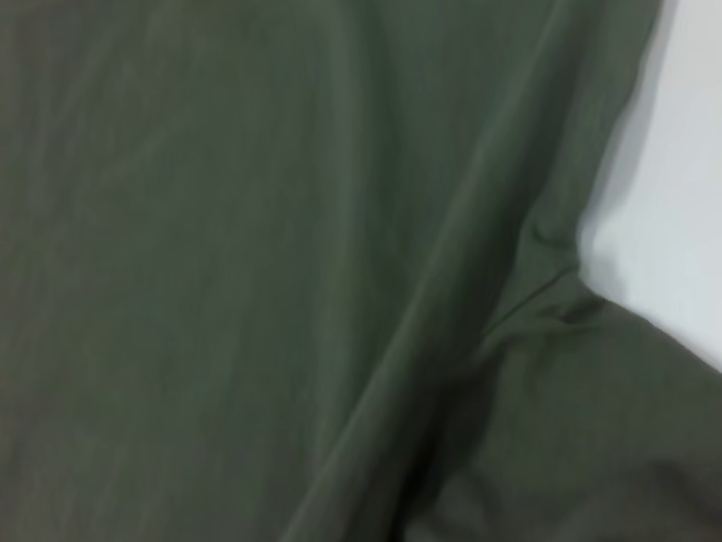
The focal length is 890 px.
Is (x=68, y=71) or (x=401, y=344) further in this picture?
(x=68, y=71)

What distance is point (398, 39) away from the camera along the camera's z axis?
0.337 meters

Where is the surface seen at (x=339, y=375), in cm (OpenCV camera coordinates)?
(-0.7, 3.2, 27.7)

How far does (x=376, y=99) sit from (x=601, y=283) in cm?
11.4

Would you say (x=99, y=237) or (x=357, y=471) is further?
(x=99, y=237)

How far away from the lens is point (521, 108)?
11.12 inches

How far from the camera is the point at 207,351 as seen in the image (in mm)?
309

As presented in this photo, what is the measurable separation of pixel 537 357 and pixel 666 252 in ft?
0.156

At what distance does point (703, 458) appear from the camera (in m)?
0.222

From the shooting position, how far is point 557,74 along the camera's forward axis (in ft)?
0.944

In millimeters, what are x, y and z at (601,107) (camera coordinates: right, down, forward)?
(77, -52, 283)

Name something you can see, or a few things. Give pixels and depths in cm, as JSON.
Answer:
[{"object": "sleeve", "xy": [651, 474], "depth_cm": 22.6}]

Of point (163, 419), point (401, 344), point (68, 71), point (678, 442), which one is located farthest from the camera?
point (68, 71)

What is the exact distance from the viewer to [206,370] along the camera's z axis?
305 millimetres

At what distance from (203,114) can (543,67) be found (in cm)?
14.9

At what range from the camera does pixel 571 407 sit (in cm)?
24.4

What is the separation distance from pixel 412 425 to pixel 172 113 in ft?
0.625

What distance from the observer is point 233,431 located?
0.288 m
